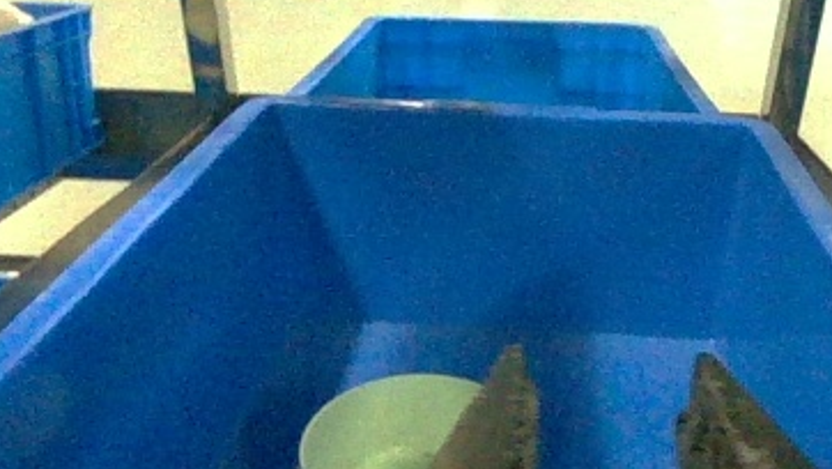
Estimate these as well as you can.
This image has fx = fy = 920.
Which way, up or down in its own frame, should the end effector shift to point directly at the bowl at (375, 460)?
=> Down.
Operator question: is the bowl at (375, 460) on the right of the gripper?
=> No.
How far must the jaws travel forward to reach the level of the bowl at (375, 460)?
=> 0.287 metres.
